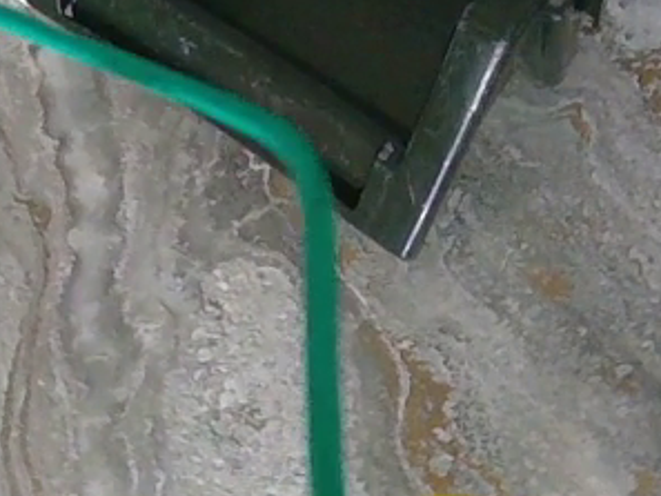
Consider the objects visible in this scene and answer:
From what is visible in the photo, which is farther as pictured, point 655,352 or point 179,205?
point 179,205

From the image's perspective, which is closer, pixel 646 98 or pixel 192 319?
pixel 646 98

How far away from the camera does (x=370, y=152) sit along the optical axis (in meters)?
0.180

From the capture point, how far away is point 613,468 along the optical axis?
0.207 meters

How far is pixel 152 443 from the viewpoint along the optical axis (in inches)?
9.15

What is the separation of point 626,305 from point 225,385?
9.8 centimetres

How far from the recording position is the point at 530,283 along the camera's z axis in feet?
0.700

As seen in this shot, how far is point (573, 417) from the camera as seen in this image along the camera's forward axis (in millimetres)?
209

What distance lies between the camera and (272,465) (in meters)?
0.224

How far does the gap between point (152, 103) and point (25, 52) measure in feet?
0.154

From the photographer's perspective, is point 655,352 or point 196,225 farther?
point 196,225

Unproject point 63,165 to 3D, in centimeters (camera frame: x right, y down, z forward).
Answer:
(-7.8, -2.4, 24.5)

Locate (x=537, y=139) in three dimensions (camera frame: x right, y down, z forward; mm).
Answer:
(48, -26, 215)

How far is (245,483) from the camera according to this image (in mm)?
226

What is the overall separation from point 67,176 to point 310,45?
0.080 m

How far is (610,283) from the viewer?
20.9 centimetres

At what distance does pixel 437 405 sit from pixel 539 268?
0.133 ft

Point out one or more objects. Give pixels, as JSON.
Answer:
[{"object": "green cable", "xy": [321, 348]}]
